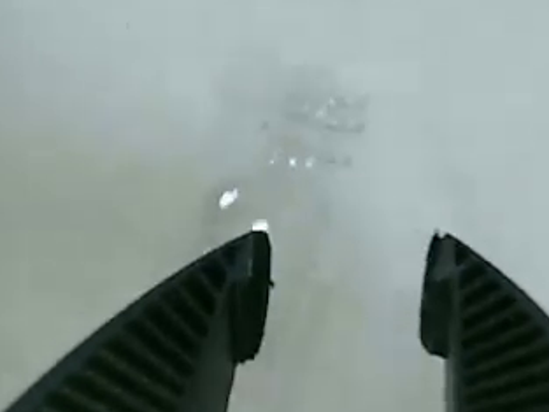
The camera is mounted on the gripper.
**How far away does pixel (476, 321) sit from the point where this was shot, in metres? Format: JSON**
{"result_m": 0.11}

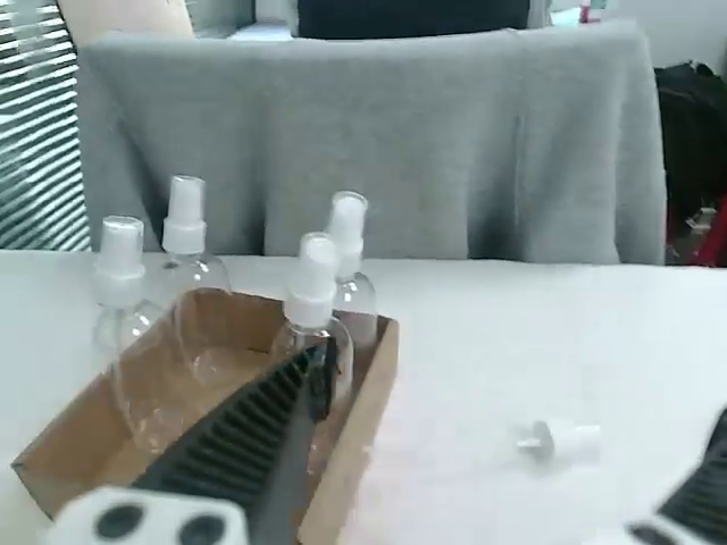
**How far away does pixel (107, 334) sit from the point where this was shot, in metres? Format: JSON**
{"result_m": 0.28}

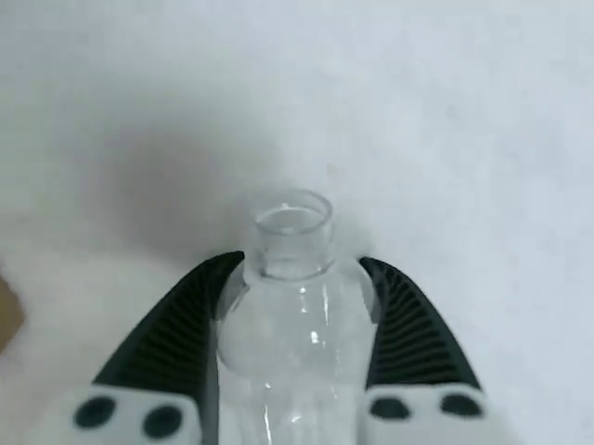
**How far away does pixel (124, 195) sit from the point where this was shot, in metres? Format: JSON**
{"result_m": 0.12}

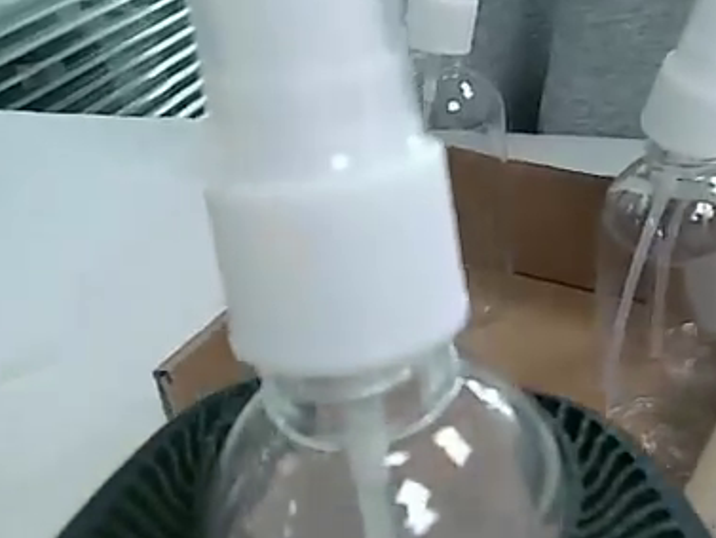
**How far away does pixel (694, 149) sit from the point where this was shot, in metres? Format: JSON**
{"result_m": 0.21}

